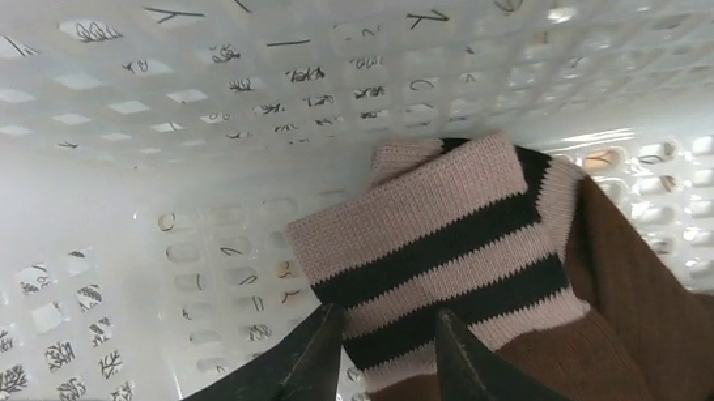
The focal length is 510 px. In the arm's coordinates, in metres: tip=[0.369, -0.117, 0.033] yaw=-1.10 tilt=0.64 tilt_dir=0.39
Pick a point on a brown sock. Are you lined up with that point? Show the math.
Brown sock: at (438, 254)
Spot straight below the gripper: (383, 320)
Error right in the picture: about 0.015 m
Error up in the picture: about 0.020 m
Picture right, in the arm's axes = (cos(yaw), sin(yaw)) = (cos(-1.10), sin(-1.10)) = (0.454, -0.891)
Picture up, in the arm's axes = (-sin(yaw), cos(yaw)) = (0.891, 0.454)
Move = error right * picture right + error up * picture up = 0.015 * (0.454, -0.891) + 0.020 * (0.891, 0.454) = (0.025, -0.004) m
Goal = tip + move = (0.369, -0.117) + (0.025, -0.004) = (0.394, -0.121) m
Length of the move = sqrt(0.025^2 + (-0.004)^2) = 0.025 m
Lined up (within 0.02 m)? 0.025 >= 0.02, so no
